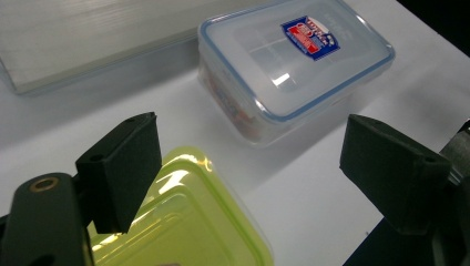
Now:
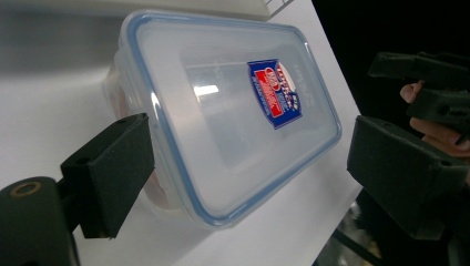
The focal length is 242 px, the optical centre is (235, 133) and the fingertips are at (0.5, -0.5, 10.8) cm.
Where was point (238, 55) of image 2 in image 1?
[273, 23]
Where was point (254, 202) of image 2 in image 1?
[312, 105]
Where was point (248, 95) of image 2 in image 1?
[287, 45]
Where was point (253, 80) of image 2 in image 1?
[287, 34]
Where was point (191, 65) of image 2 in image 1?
[242, 39]
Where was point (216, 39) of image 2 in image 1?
[255, 19]
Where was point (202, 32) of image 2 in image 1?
[244, 18]
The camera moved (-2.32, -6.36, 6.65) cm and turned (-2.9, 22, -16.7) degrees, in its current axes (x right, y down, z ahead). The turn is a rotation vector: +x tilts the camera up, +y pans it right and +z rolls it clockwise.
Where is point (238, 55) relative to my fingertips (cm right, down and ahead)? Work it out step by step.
Match in image 1: (273, 23)
Lens distortion: small
With the camera's turn undone = (273, 23) rotated by (2.9, -22, 16.7) degrees = (213, 12)
Disparity in y = 12 - 55 = -43 px
Pixels from centre = 12 - 133 = -121 px
Depth = (focal length * move down - pixels from centre * move ahead) / disparity = (242 * (-6.36) - (-121) * 6.65) / (-43) = (-1539.12 - (-804.65)) / (-43) = -734.47 / (-43) = 17.1 cm
Right of the camera = (x - centre x) * depth / focal length = (238 - 235) * 17.1 / 242 = 0.2 cm
Down from the camera = (y - centre y) * depth / focal length = (55 - 133) * 17.1 / 242 = -5.5 cm
From the fingertips = (right, down, depth) - fingertips = (0.2, -5.5, 17.1) - (0.5, -0.5, 10.8) = (-0.3, -5.0, 6.3) cm
Between the fingers? no
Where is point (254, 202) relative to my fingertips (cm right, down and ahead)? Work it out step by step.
Match in image 1: (312, 105)
Lens distortion: small
With the camera's turn undone = (312, 105) rotated by (2.9, -22, 16.7) degrees = (224, 103)
Disparity in y = 103 - 202 = -99 px
Pixels from centre = 103 - 133 = -30 px
Depth = (focal length * move down - pixels from centre * move ahead) / disparity = (242 * (-6.36) - (-30) * 6.65) / (-99) = (-1539.12 - (-199.5)) / (-99) = -1339.62 / (-99) = 13.5 cm
Right of the camera = (x - centre x) * depth / focal length = (254 - 235) * 13.5 / 242 = 1.1 cm
Down from the camera = (y - centre y) * depth / focal length = (202 - 133) * 13.5 / 242 = 3.8 cm
From the fingertips = (right, down, depth) - fingertips = (1.1, 3.8, 13.5) - (0.5, -0.5, 10.8) = (0.6, 4.3, 2.7) cm
Between the fingers? no
